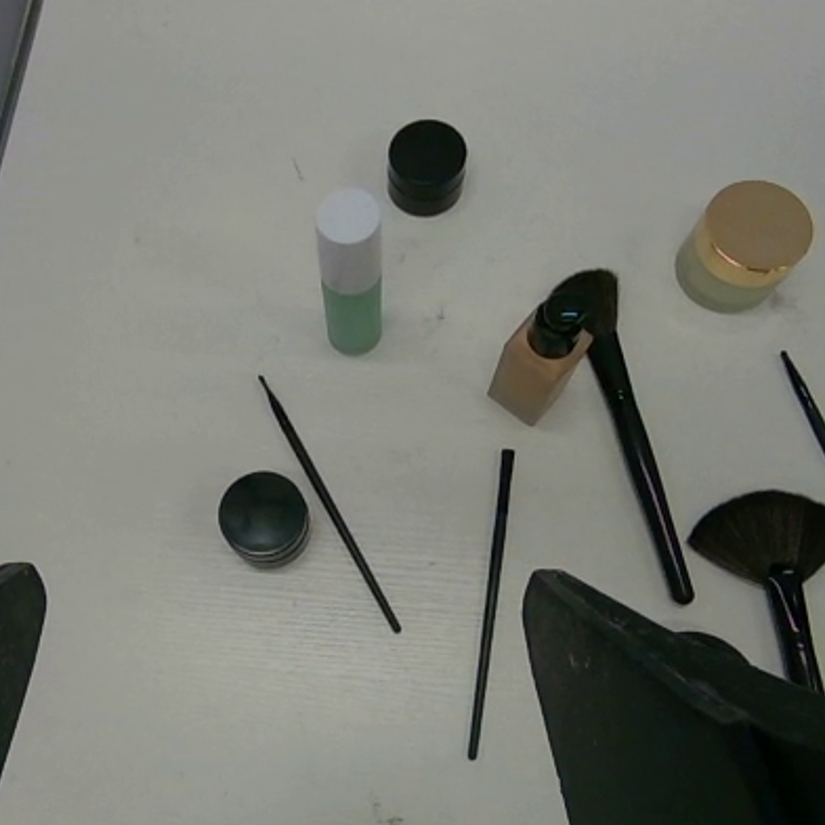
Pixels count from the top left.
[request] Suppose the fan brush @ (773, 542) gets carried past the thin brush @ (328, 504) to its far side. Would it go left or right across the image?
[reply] left
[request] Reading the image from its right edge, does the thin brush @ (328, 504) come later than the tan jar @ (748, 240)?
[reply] yes
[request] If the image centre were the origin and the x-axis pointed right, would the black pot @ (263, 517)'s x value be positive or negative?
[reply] negative
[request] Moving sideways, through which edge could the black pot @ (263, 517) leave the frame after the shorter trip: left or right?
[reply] left
